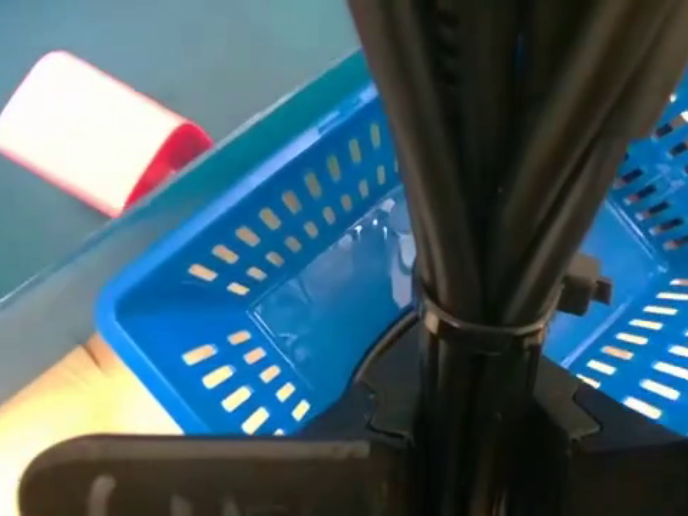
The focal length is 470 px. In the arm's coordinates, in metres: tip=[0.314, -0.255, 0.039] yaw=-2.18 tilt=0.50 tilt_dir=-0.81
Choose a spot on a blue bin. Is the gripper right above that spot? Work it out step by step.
Blue bin: pixel (245, 313)
Spot straight below the gripper: (457, 340)
Gap right in the picture ~ -0.060 m
Gap up in the picture ~ 0.007 m
Picture right, in the arm's axes = (cos(yaw), sin(yaw)) = (cos(-2.18), sin(-2.18)) = (-0.572, -0.820)
Picture up, in the arm's axes = (-sin(yaw), cos(yaw)) = (0.820, -0.572)
Move = gap right * picture right + gap up * picture up = -0.060 * (-0.572, -0.820) + 0.007 * (0.820, -0.572) = (0.040, 0.045) m
New position = tip + move = (0.314, -0.255) + (0.040, 0.045) = (0.354, -0.210) m
Distance to move = sqrt(0.040**2 + 0.045**2) = 0.060 m
Lined up (within 0.02 m)? 0.060 >= 0.02, so no
